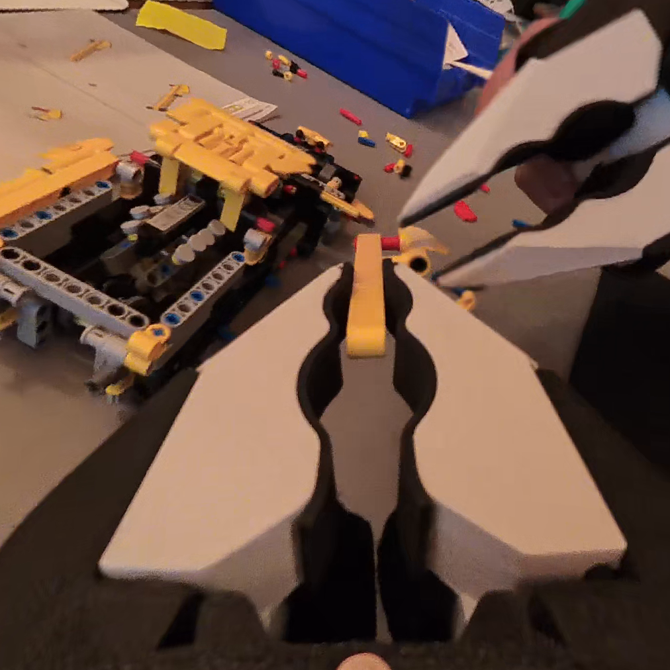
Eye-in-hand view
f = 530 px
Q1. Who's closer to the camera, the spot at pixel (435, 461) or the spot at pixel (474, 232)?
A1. Pretty sure it's the spot at pixel (435, 461).

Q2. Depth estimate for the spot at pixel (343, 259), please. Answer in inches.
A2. I'd estimate 12.9 inches.

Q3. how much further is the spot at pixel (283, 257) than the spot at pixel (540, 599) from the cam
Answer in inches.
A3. 9.1 inches more distance.

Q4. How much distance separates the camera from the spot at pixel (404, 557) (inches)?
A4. About 7.8 inches from the camera.

